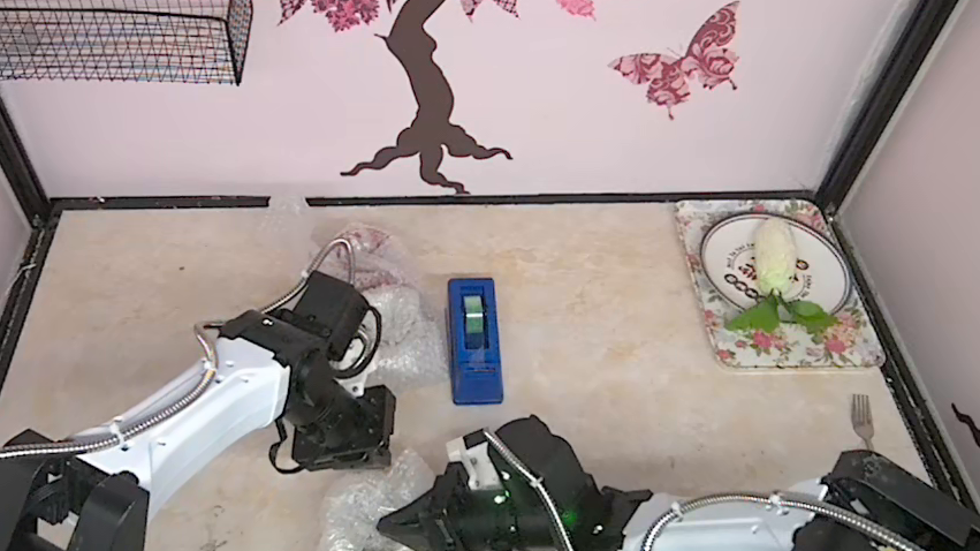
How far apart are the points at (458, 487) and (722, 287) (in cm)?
52.8
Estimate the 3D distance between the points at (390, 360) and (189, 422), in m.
0.418
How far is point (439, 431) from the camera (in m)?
0.991
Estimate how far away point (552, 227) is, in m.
1.206
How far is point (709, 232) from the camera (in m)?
1.160
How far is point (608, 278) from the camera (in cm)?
113.9
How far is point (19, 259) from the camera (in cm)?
122.7
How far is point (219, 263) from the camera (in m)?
1.164
